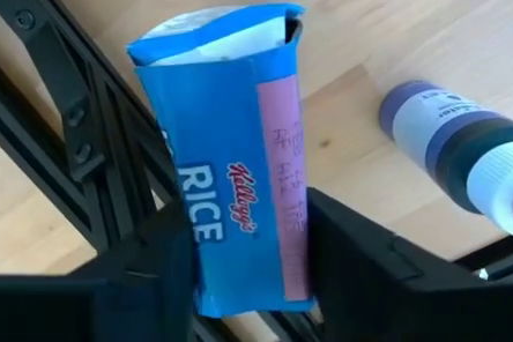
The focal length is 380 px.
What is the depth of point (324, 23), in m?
0.188
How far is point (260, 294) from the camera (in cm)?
9.0
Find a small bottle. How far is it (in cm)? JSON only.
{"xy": [484, 156], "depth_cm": 12.0}
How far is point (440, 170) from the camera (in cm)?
13.7
